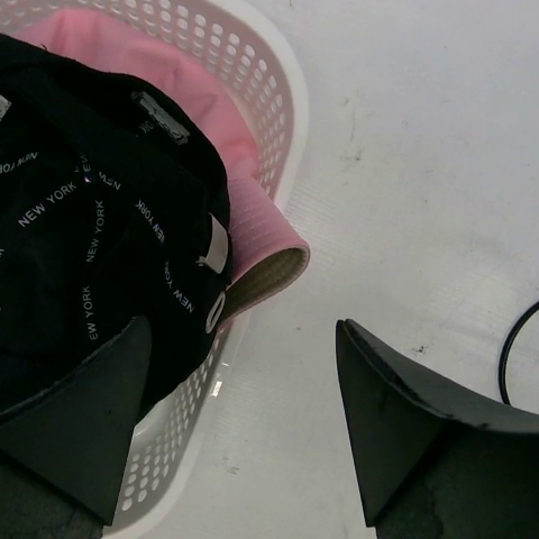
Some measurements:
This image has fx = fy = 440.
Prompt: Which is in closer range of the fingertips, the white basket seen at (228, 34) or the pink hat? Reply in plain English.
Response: It's the pink hat.

